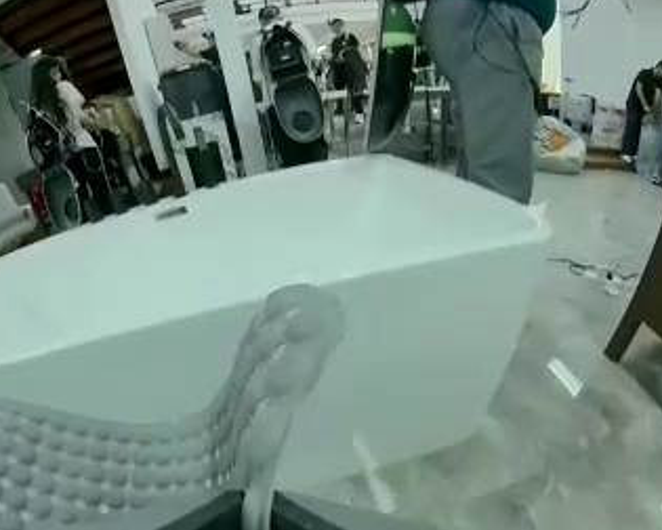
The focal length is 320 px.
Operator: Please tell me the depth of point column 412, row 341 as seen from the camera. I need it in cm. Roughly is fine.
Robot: 53
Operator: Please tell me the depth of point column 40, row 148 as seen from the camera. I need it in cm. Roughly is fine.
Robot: 149
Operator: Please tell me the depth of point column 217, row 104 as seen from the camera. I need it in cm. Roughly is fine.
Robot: 279
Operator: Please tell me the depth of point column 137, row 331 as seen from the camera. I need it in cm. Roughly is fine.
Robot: 34
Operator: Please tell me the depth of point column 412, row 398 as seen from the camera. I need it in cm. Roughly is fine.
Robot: 60
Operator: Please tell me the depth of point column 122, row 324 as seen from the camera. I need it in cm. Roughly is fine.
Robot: 34
